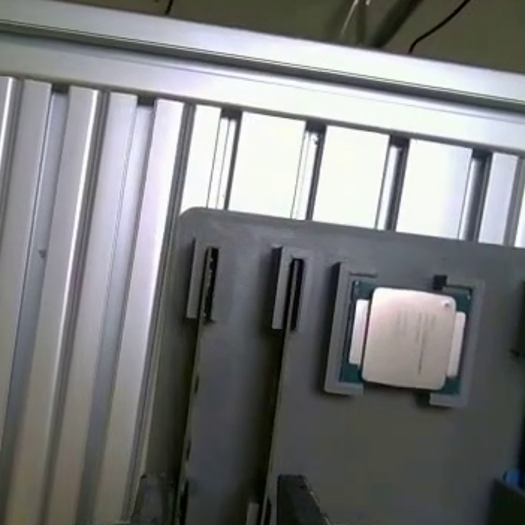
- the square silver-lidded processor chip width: 3.8 cm
